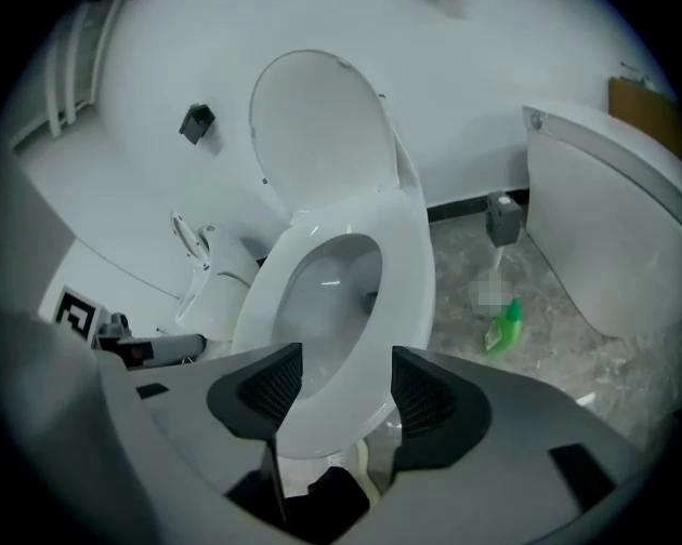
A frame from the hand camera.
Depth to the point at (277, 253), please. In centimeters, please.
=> The depth is 38.5 cm.
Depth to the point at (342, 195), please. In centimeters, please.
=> The depth is 39.0 cm.
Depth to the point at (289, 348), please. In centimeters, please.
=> The depth is 8.4 cm.
